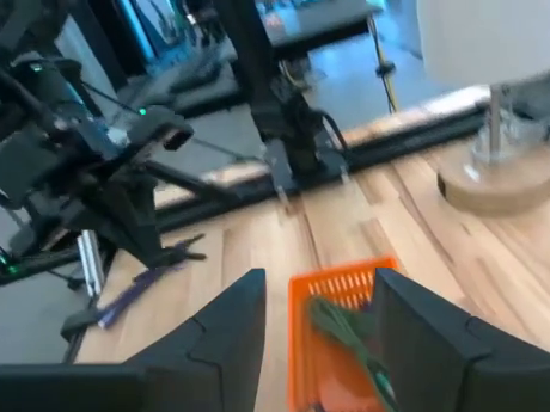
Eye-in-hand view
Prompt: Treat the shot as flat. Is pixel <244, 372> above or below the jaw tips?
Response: below

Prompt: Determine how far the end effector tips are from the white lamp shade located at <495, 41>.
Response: 0.370m

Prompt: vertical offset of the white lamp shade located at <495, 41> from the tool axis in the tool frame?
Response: up by 0.084m

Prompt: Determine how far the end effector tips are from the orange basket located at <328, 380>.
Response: 0.291m

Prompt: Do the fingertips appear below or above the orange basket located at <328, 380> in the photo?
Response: above

